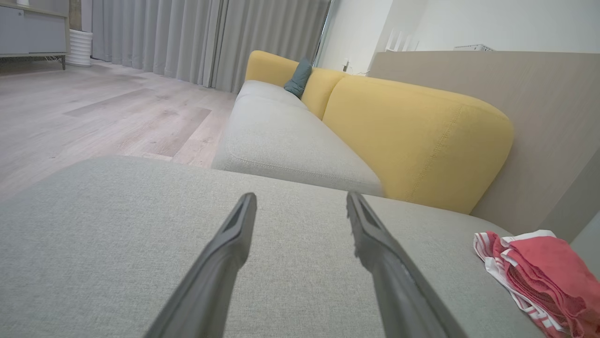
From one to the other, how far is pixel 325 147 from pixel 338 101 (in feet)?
2.460

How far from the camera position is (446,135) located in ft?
2.199

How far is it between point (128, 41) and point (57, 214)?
3.999 metres

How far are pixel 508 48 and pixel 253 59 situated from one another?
2391 millimetres

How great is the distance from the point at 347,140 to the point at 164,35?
3367 mm

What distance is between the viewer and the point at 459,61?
1009mm

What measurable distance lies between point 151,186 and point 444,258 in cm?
48.9

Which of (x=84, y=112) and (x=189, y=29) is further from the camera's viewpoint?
(x=189, y=29)

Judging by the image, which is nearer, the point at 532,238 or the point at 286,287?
the point at 286,287

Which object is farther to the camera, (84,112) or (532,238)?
(84,112)

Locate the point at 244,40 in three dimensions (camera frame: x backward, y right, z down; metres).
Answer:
(-3.318, -0.807, -2.043)

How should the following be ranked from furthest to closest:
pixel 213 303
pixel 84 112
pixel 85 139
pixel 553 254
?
pixel 84 112 → pixel 85 139 → pixel 553 254 → pixel 213 303

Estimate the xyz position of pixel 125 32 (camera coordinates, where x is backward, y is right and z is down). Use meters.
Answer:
(-2.989, -2.380, -2.001)

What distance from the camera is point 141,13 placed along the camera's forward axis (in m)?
2.940

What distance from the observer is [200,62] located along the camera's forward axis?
3326 mm

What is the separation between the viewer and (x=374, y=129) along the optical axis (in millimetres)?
995

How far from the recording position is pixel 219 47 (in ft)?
10.806

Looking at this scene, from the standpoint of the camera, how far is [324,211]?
1.358 ft

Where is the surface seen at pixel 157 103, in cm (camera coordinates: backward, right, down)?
(-199.9, -126.1, -66.8)

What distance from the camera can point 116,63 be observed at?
3.146m

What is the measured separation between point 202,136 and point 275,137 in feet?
3.347

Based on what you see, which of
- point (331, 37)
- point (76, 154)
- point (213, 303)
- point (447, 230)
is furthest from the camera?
point (331, 37)

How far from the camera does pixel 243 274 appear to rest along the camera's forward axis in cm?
25.2
